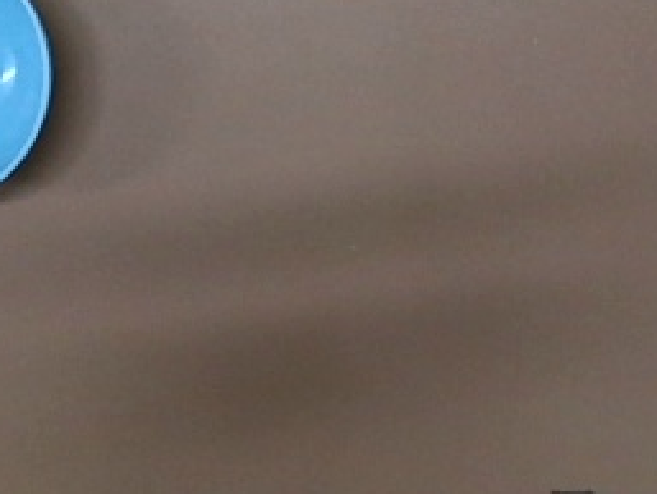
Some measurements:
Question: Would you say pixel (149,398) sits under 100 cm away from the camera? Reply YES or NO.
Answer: YES.

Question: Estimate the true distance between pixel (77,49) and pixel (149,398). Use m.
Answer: 0.194 m.

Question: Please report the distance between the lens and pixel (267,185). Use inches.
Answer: 20.9 in.

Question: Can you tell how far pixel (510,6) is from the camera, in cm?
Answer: 50.8 cm.

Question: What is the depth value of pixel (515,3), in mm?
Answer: 508 mm.

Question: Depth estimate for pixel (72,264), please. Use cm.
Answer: 53.9 cm.

